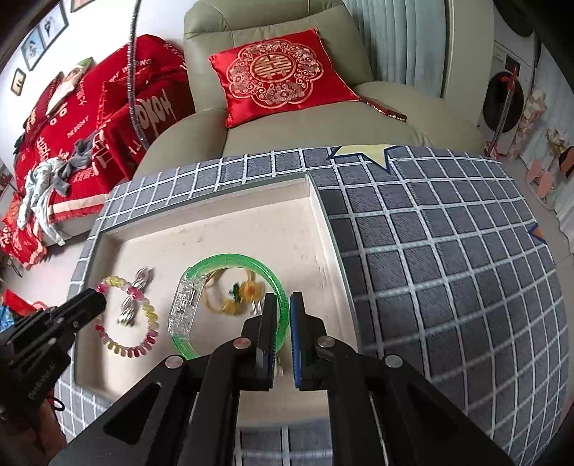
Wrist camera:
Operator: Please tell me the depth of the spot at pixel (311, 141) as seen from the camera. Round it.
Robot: 45 centimeters
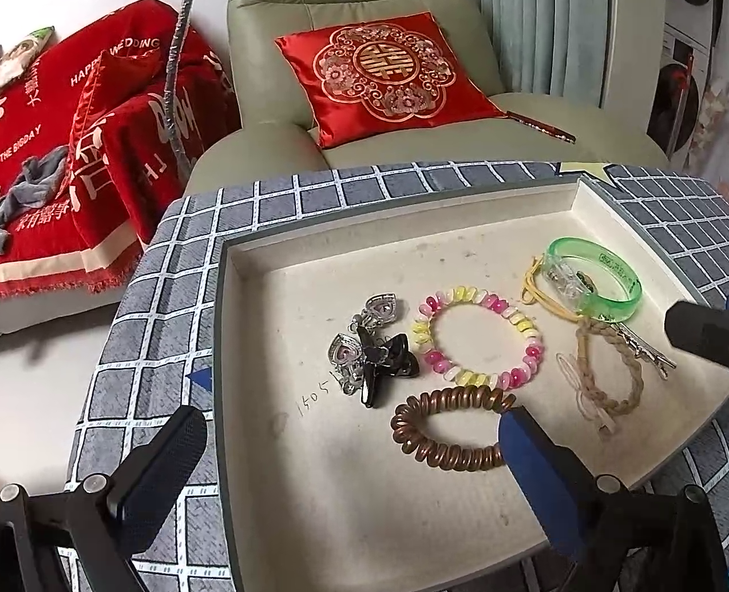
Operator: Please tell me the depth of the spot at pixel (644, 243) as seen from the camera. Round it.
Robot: 20 centimeters
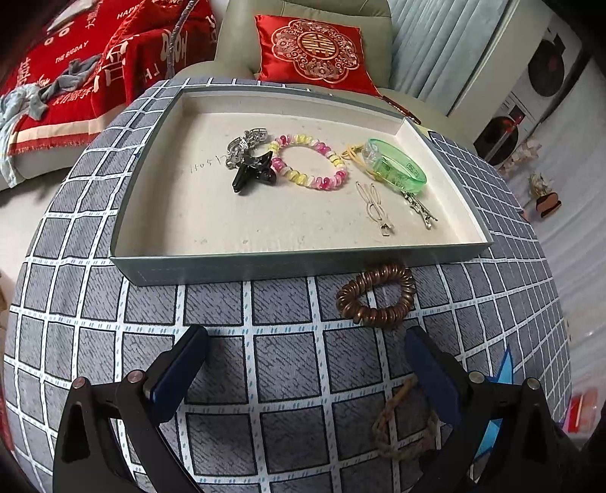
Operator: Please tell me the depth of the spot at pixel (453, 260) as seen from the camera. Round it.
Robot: 18 centimeters
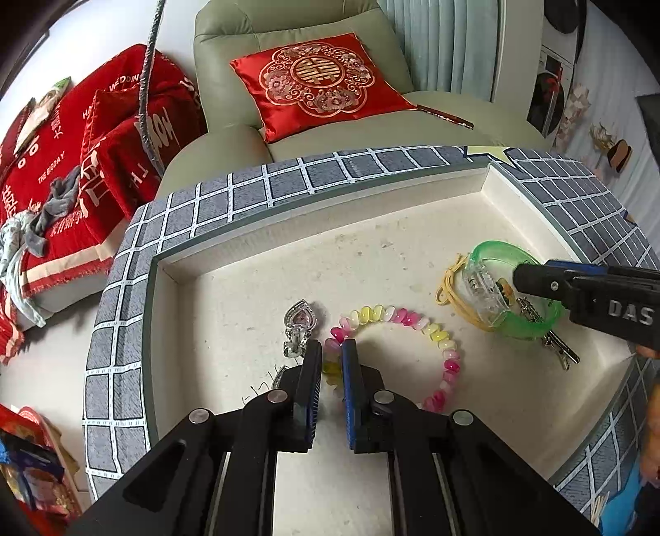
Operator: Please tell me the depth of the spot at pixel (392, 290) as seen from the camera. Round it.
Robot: 15 centimeters
